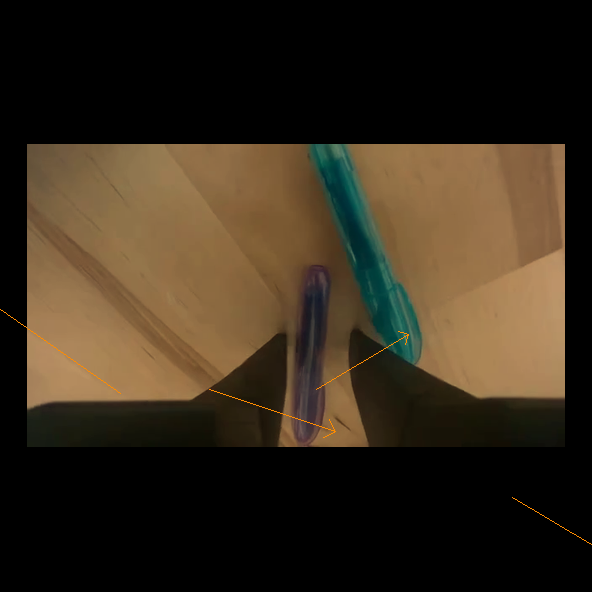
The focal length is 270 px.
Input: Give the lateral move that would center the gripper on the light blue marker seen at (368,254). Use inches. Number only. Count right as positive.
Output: 0.5
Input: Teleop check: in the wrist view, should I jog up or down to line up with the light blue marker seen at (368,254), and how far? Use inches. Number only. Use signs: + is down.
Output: -1.5
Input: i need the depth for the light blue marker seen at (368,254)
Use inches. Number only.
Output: 3.4
